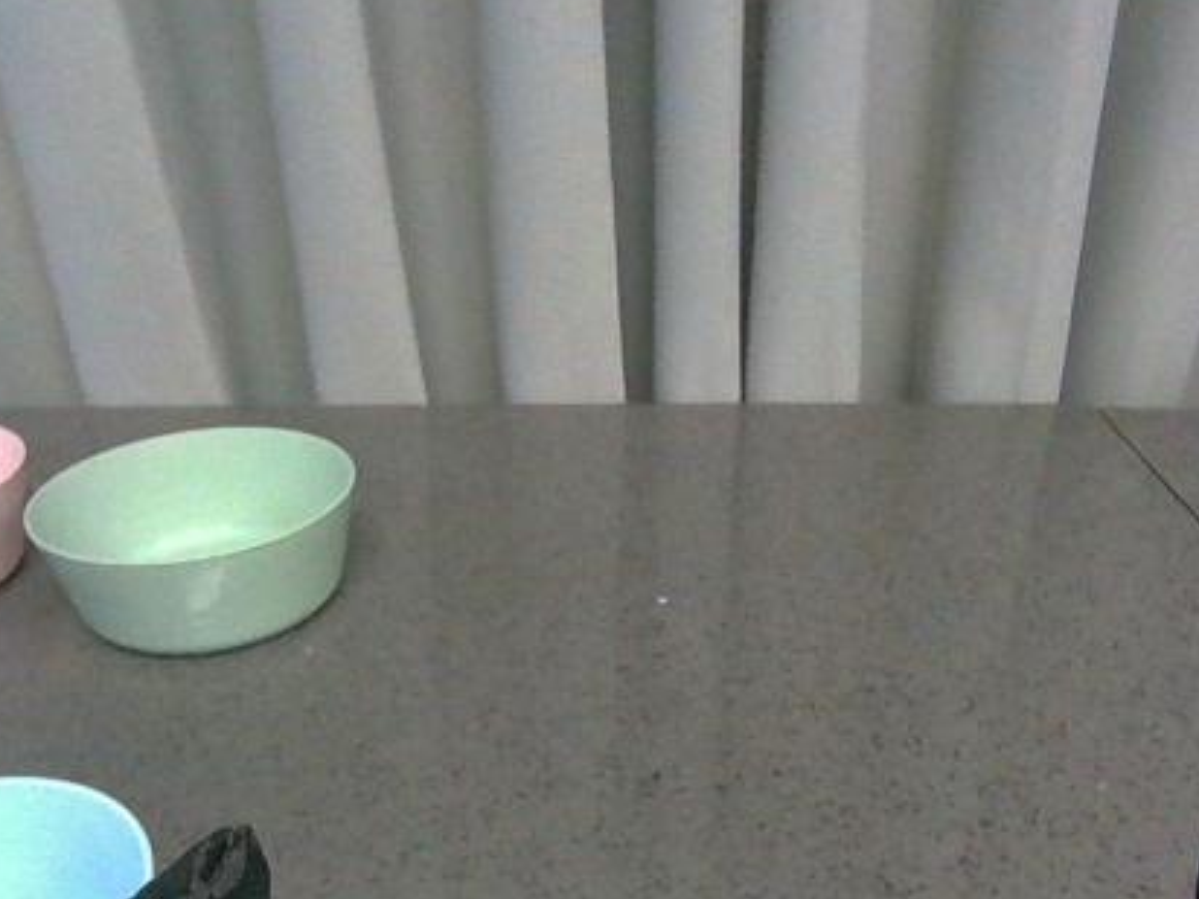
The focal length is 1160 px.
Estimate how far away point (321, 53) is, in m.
0.534
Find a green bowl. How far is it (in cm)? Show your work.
Pixel: (228, 568)
Endpoints: (33, 541), (344, 541)
Size in pixels = 344 - 33 = 311 px
Actual size: about 10.7 cm
Distance = focal length * actual size / size in pixels = 1160 * 10.7 / 311 = 39.9 cm
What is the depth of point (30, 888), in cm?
23.4
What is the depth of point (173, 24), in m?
0.559
